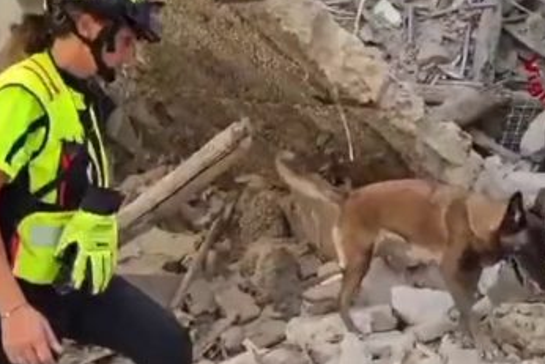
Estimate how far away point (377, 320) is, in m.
4.82
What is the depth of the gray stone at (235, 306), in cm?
583.2
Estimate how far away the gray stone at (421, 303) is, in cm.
486.3
